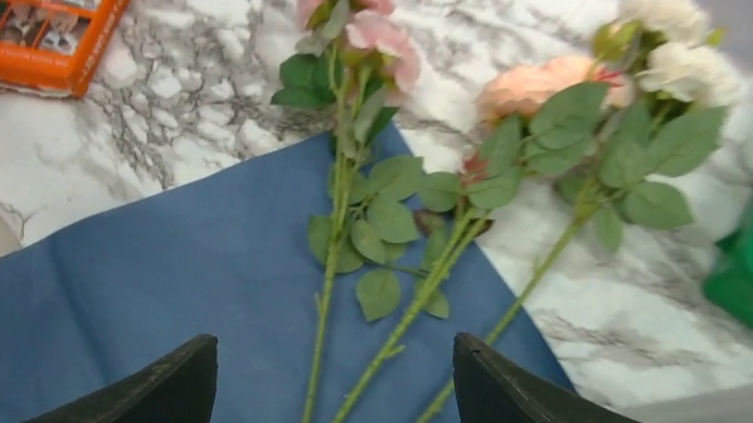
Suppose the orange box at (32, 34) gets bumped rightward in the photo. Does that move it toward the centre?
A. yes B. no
A
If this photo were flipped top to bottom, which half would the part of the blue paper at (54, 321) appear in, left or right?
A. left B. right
A
